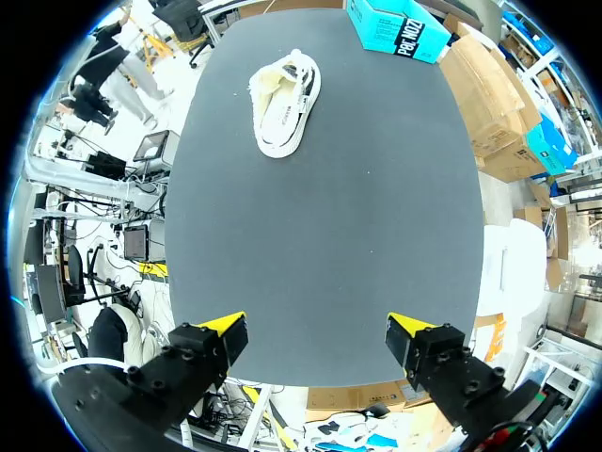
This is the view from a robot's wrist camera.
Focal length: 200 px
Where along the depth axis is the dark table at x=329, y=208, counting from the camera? About 33.0 cm.
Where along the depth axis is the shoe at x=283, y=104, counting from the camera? About 29.8 cm.
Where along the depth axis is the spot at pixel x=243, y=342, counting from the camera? About 10.0 cm.
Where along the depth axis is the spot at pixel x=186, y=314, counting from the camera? About 33.8 cm.
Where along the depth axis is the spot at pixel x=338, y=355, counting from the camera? About 33.1 cm.
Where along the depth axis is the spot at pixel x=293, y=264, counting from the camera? About 33.2 cm.
